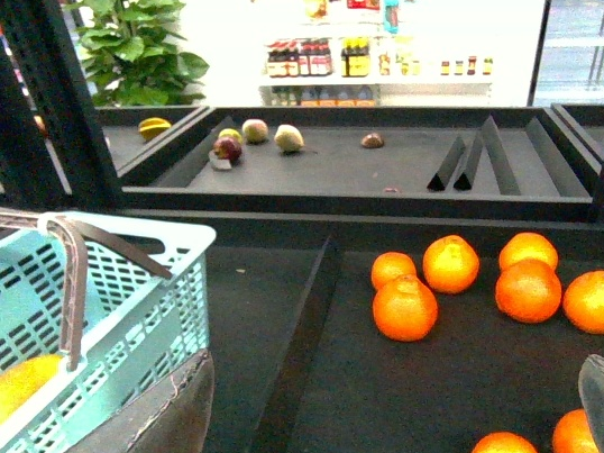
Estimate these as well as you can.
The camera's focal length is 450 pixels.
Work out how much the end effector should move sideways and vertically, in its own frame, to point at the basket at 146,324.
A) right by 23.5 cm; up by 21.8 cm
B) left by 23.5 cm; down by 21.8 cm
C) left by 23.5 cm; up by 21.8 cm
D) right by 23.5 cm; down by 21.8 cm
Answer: B)
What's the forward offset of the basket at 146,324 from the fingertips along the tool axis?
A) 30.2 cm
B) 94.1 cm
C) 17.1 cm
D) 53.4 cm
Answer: A)
